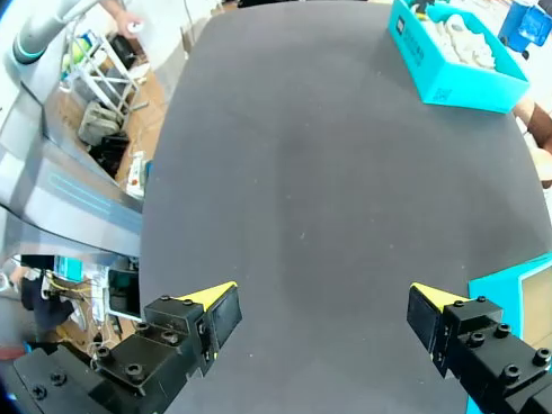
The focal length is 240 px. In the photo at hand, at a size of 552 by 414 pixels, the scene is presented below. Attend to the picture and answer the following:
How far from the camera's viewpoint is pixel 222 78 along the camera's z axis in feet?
1.83

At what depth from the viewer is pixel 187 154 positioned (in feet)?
1.62

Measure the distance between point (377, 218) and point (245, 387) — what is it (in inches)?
15.45

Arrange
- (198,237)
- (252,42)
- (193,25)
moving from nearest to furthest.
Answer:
(198,237) < (252,42) < (193,25)

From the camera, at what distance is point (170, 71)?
2.826 ft

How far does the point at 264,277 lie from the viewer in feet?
1.28

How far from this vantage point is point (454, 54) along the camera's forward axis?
43.3 centimetres

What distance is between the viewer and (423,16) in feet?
1.38

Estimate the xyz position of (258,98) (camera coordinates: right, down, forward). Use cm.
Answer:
(-4.9, -24.8, 50.8)

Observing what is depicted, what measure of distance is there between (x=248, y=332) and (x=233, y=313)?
12.06 inches

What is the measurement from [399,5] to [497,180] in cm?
54.8

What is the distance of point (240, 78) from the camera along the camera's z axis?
54.3 centimetres

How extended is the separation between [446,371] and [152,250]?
503mm

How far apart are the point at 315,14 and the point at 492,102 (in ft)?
2.08

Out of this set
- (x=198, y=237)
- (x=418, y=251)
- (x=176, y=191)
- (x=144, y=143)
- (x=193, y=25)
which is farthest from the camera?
(x=144, y=143)

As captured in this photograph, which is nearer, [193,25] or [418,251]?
[418,251]

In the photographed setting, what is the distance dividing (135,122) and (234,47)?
1.54 metres

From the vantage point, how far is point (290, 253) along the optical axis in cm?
39.3

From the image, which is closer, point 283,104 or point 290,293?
point 290,293

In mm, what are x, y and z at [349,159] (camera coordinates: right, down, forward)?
(137, -91, 424)

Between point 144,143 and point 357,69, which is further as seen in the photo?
point 144,143

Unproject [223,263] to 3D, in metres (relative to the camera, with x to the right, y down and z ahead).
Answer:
(-0.095, 0.100, 0.408)

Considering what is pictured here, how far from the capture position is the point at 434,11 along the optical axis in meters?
0.43
